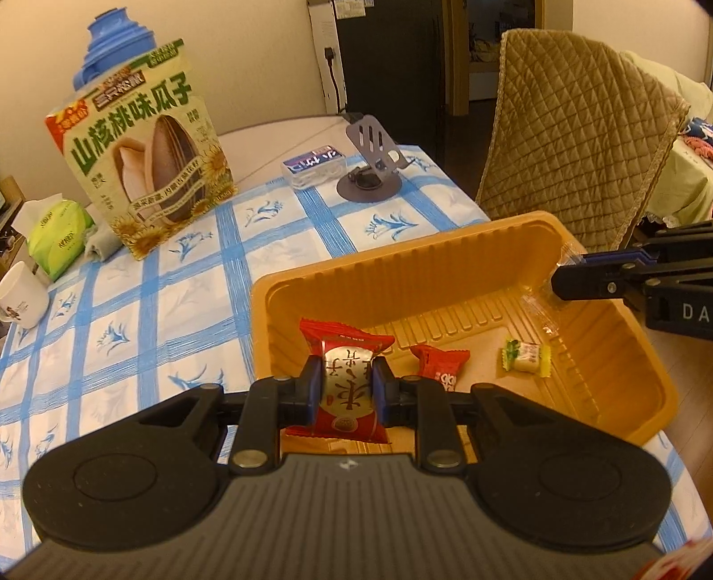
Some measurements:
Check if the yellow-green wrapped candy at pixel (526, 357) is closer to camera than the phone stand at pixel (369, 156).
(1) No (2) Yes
(2)

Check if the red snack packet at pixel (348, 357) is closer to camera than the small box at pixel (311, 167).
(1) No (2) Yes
(2)

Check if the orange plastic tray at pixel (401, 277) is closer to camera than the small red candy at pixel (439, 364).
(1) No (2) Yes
(1)

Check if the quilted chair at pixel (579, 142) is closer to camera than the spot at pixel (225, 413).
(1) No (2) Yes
(1)

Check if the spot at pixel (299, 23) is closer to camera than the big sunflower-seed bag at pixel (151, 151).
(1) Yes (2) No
(2)

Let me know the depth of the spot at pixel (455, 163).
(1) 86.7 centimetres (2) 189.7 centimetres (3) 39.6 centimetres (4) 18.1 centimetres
(2)

